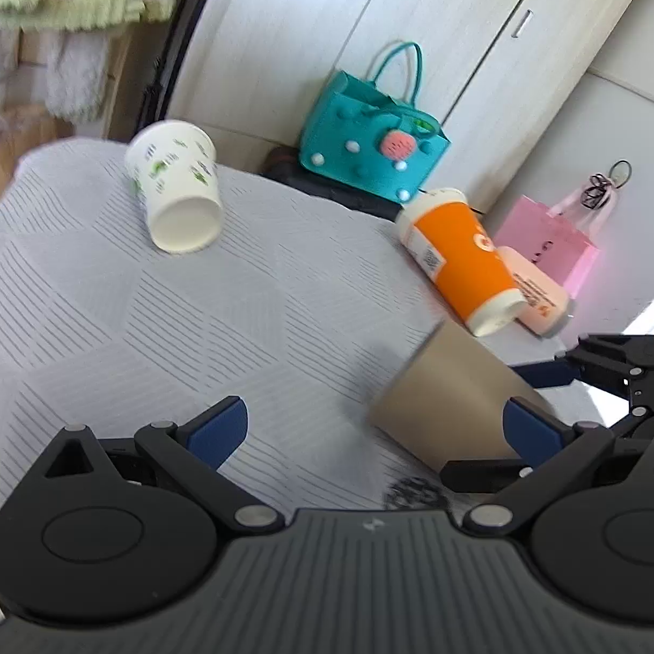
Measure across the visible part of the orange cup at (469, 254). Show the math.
Physical span ≈ 7.0 cm
Opposite edges: (430, 280), (491, 240)
Apparent span = √((491 - 430)² + (280 - 240)²) = 73 px
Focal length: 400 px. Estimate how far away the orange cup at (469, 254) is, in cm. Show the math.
Depth = focal length × physical span / apparent span = 400 × 7.0 / 73 = 38.4 cm
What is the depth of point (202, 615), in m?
0.036
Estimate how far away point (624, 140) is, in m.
0.883
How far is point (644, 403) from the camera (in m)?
0.160
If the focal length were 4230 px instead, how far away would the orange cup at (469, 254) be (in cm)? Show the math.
Depth = focal length × physical span / apparent span = 4230 × 7.0 / 73 = 405.6 cm
